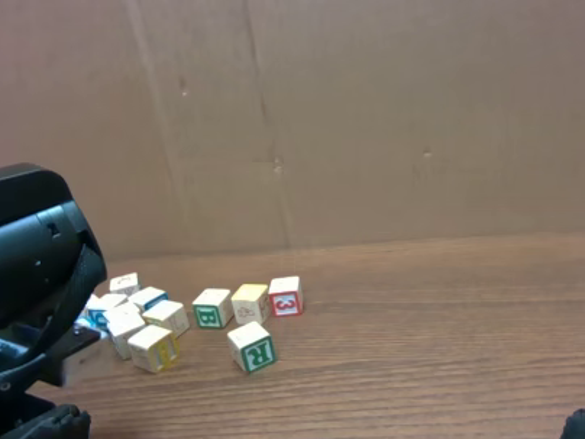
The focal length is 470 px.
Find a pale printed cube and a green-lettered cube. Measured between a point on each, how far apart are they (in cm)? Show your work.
Pale printed cube: pixel (212, 303), depth ≈ 47.7 cm
Green-lettered cube: pixel (249, 338), depth ≈ 40.8 cm
Difference across the image ≈ 5.6 cm
Depth difference = 47.7 - 40.8 = 6.9 cm
Total distance = sqrt(difference across the image^2 + depth difference^2) = sqrt(5.6^2 + 6.9^2) = 8.9 cm
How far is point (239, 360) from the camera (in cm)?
41.0
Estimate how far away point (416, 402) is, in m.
0.355
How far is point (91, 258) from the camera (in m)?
0.236
